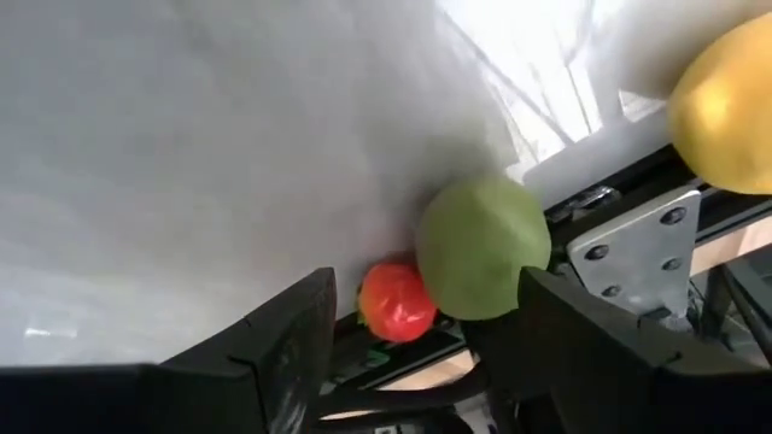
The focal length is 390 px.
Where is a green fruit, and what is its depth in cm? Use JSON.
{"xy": [484, 246], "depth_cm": 10.9}
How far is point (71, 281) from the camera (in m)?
0.134
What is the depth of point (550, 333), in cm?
8.9
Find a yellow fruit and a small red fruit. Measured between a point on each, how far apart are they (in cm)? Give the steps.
Yellow fruit: at (727, 115), depth ≈ 9.8 cm
Small red fruit: at (396, 300), depth ≈ 14.8 cm
Difference across the image ≈ 10.1 cm
Depth difference = 14.8 - 9.8 = 5.0 cm
Distance = √(difference across the image² + depth difference²) = √(10.1² + 5.0²) = 11.3 cm
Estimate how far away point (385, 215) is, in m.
0.145
